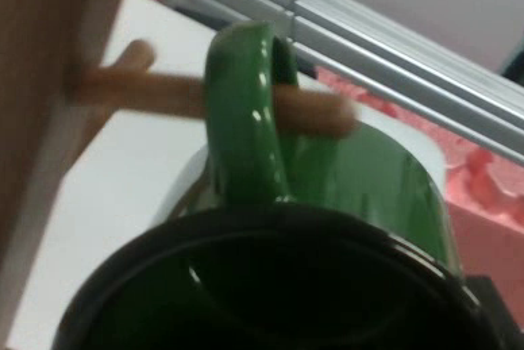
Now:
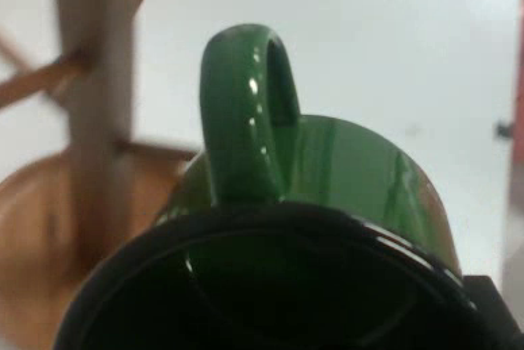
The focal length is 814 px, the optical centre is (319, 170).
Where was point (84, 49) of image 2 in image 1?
out of view
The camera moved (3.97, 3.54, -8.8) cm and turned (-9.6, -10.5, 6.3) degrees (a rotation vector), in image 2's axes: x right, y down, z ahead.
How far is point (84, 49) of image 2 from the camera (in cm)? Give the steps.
In image 1: out of view, so can't triangulate
Depth by eye ≈ 30.1 cm
